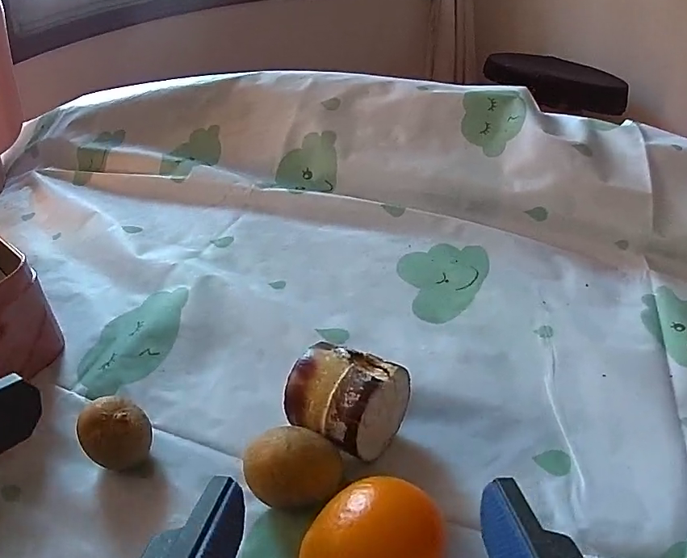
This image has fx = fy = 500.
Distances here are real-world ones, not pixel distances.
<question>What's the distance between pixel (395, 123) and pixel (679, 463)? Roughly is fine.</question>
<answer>That's roughly 26 cm.</answer>
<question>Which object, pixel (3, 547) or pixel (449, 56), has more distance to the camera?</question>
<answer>Probably pixel (449, 56).</answer>
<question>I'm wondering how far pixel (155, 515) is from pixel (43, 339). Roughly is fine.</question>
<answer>11 cm or so.</answer>
